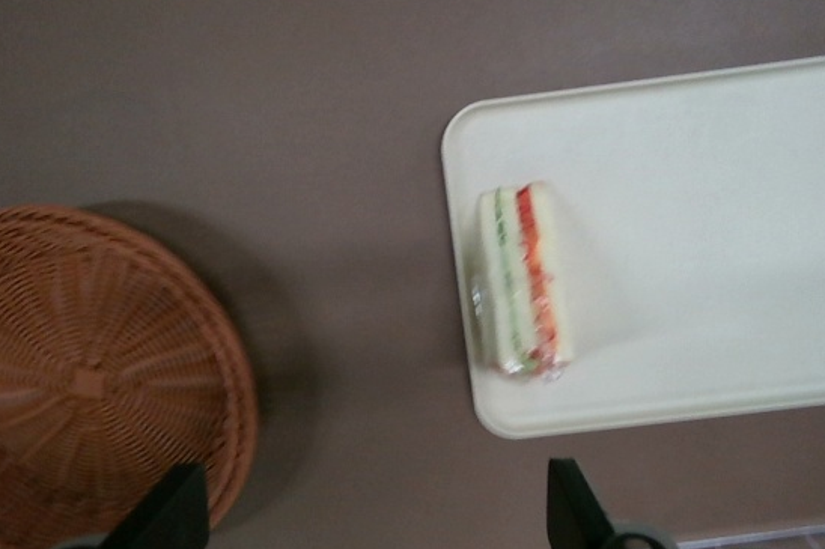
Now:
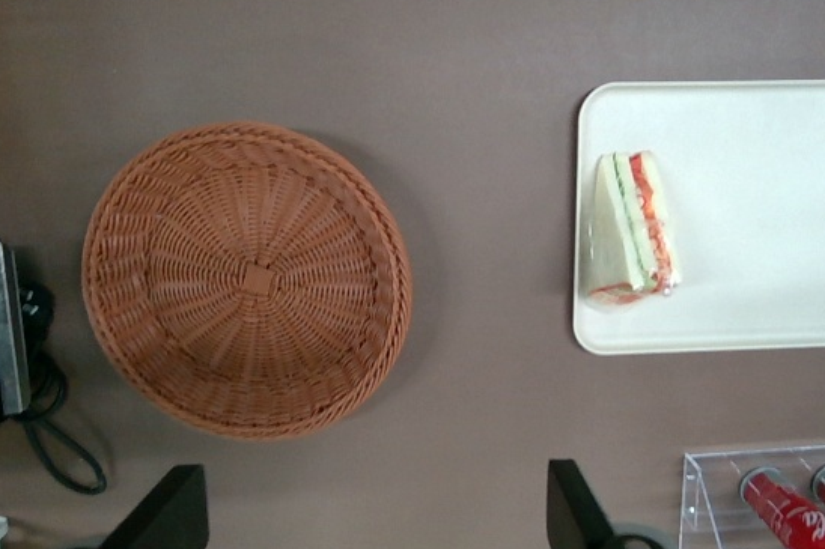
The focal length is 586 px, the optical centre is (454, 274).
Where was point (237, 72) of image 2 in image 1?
[32, 143]
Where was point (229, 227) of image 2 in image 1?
[49, 324]
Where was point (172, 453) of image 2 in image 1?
out of view
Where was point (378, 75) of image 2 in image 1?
[195, 128]
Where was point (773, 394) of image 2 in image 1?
[750, 468]
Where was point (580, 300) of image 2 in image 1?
[480, 373]
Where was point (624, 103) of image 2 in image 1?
[502, 124]
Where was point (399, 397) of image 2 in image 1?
[283, 502]
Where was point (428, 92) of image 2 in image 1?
[256, 140]
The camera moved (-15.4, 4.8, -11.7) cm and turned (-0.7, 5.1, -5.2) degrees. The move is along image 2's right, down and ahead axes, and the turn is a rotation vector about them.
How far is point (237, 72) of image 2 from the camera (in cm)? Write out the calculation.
In image 1: (32, 143)
Lens distortion: small
With the camera's turn undone = (32, 143) rotated by (0.7, -5.1, 5.2) degrees = (-39, 83)
Shift in x = -39 - 237 = -276 px
Pixels from centre = -39 - 454 = -493 px
Depth = (focal length · move right - pixels from centre · move ahead) / shift = (586 · (-15.4) - (-493) · (-11.7)) / (-276) = (-9024.4 - 5768.1) / (-276) = -14792.5 / (-276) = 53.6 cm
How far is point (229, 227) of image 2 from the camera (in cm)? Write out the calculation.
In image 1: (49, 324)
Lens distortion: small
With the camera's turn undone = (49, 324) rotated by (0.7, -5.1, 5.2) degrees = (-36, 278)
Shift in x = -36 - 229 = -265 px
Pixels from centre = -36 - 454 = -490 px
Depth = (focal length · move right - pixels from centre · move ahead) / shift = (586 · (-15.4) - (-490) · (-11.7)) / (-265) = (-9024.4 - 5733) / (-265) = -14757.4 / (-265) = 55.7 cm
